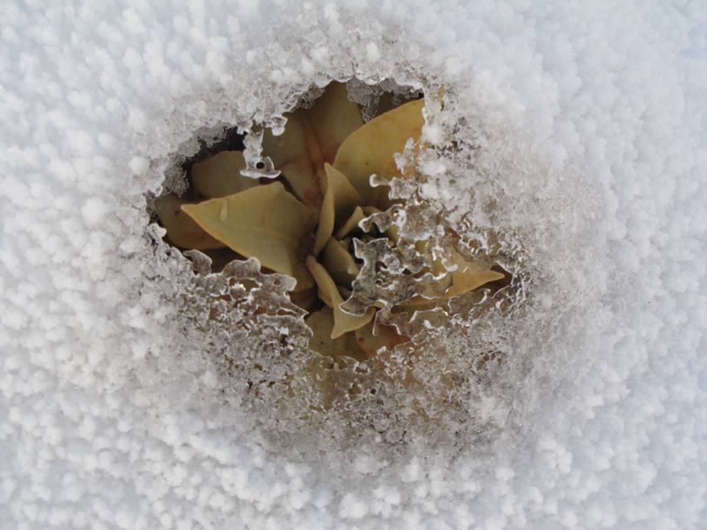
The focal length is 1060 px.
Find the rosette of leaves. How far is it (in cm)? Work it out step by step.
Location: (314, 213)
Edges: (211, 157), (456, 295)
Size in pixels = √((456 - 211)² + (295 - 157)²) = 281 px
Actual size ≈ 8.0 cm
Distance from the camera = focal length × actual size / size in pixels = 1060 × 8.0 / 281 = 30.2 cm
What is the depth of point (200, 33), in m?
0.27
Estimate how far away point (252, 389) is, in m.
0.28
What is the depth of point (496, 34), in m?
0.28
